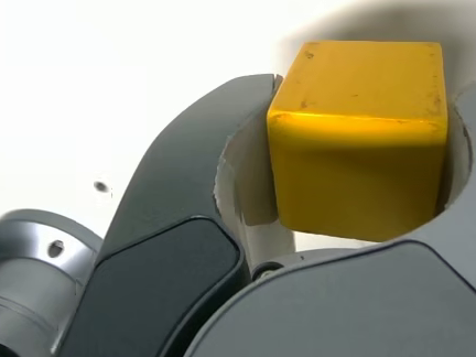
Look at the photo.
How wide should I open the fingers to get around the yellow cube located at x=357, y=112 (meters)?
0.039 meters, roughly.
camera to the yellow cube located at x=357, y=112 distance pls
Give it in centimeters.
Looks like 9.3 centimeters.
